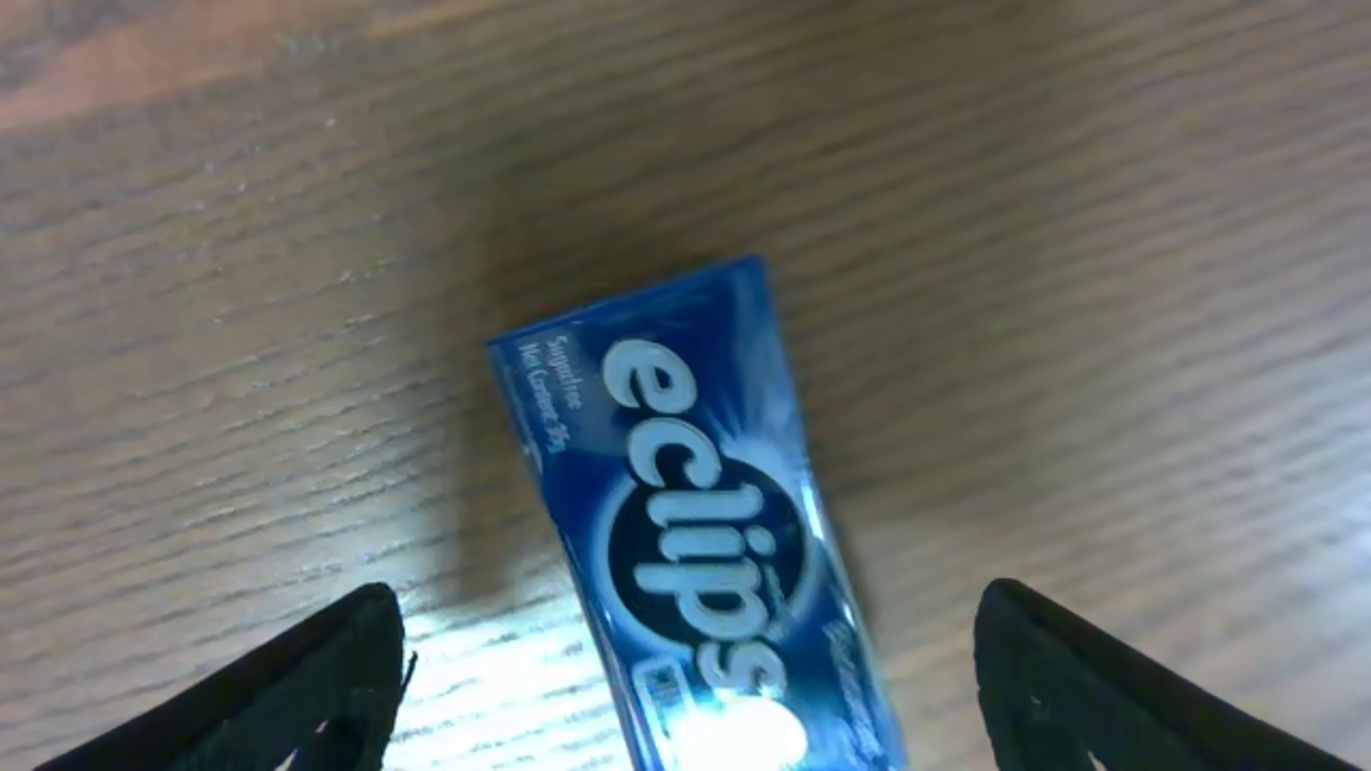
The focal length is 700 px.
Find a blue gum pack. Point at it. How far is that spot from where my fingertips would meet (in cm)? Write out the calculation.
Where the fingertips would meet: at (677, 637), depth ≈ 9.5 cm
Blue gum pack: at (686, 534), depth ≈ 9.2 cm
Ahead = object depth − fingertip depth = 9.2 − 9.5 = -0.3 cm
Right of the fingertips ≈ 0.1 cm
Down from the fingertips ≈ -1.5 cm
Distance = √(ahead² + right² + down²) = √((-0.3)² + 0.1² + (-1.5)²) = 1.5 cm
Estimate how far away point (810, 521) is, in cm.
9.3
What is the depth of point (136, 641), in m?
0.114
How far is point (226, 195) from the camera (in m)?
0.107
